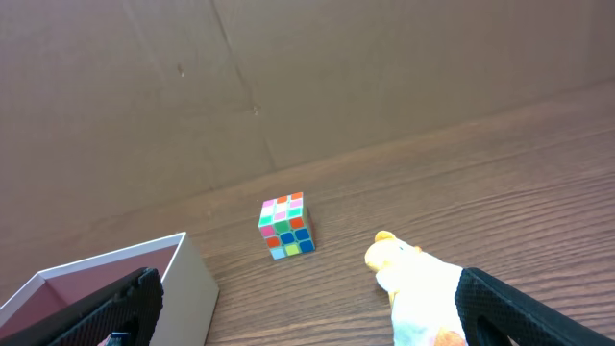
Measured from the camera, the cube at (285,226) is 376 mm away.
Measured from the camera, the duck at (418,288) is 234 mm away.
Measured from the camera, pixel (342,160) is 602 mm away.
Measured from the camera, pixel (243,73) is 557 mm away.
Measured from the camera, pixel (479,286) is 83 mm away.
